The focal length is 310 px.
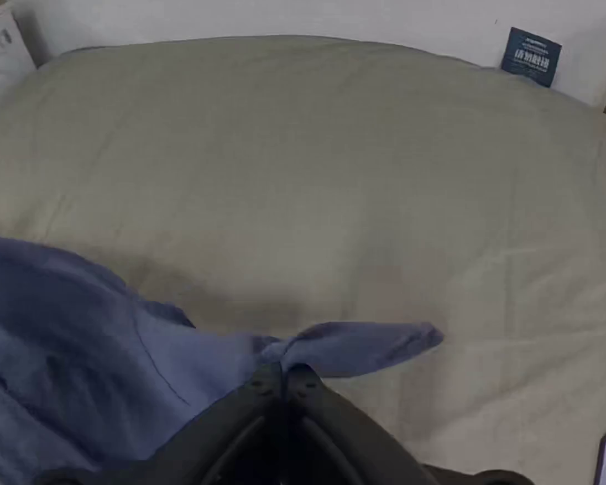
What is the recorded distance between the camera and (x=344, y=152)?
17.38 inches

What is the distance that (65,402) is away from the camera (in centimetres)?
22.6

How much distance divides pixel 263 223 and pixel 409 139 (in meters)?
0.27

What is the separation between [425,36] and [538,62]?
0.36m

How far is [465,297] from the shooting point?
311mm

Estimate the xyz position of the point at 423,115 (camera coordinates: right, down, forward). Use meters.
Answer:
(0.214, -0.222, 0.500)

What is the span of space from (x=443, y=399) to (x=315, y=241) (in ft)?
0.71

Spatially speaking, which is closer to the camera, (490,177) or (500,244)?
(500,244)

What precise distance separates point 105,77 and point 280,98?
0.55 m

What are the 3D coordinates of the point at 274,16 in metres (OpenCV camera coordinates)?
(-0.077, -0.662, 0.765)

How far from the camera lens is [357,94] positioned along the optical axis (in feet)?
1.77

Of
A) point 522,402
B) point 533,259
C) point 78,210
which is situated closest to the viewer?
point 522,402

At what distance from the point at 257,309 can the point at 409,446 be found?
0.656 ft

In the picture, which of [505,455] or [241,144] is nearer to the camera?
[505,455]

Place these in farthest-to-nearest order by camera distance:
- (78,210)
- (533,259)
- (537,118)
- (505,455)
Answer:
(537,118) → (78,210) → (533,259) → (505,455)

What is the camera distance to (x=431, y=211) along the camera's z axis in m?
0.38

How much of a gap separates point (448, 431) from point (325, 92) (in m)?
0.56

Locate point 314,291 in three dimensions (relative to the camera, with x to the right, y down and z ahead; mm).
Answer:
(12, 51, 324)

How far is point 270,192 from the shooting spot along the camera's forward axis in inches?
15.73

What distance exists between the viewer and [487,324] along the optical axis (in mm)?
292

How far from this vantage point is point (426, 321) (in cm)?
30.1

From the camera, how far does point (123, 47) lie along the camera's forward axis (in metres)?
0.80
